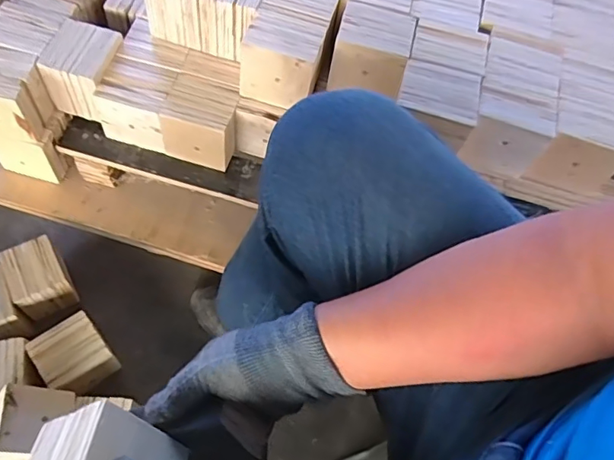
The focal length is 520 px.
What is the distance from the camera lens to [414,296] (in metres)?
0.386

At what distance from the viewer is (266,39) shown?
2.036 ft

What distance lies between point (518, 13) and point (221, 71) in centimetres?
40.3

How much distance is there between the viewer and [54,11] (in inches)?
27.67

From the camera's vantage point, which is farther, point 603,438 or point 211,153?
point 211,153

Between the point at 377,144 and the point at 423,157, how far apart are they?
0.043 metres

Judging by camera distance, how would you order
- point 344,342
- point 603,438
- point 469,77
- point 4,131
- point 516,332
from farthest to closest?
point 4,131
point 469,77
point 344,342
point 516,332
point 603,438

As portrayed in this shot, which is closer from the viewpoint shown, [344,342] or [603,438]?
[603,438]

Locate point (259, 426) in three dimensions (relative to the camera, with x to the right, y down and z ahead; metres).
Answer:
(-0.041, 0.169, 0.442)

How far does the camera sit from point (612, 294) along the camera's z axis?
1.019ft

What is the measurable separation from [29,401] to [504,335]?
60.0 cm

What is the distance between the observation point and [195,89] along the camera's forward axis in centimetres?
68.9

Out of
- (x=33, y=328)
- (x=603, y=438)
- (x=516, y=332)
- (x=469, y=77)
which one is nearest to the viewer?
(x=603, y=438)

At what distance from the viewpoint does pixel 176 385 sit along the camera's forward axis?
0.414 meters

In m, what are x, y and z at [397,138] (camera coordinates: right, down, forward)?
(0.079, -0.080, 0.457)

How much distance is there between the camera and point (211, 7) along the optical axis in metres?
0.650

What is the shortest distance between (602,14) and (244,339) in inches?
26.18

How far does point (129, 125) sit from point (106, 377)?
0.388 meters

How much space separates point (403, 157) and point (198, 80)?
0.365 metres

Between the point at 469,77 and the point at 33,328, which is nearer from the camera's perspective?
the point at 469,77

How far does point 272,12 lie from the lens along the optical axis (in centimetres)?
64.2

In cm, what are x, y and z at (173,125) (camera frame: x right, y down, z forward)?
(-17.7, -13.8, 67.5)

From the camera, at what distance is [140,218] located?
0.763m
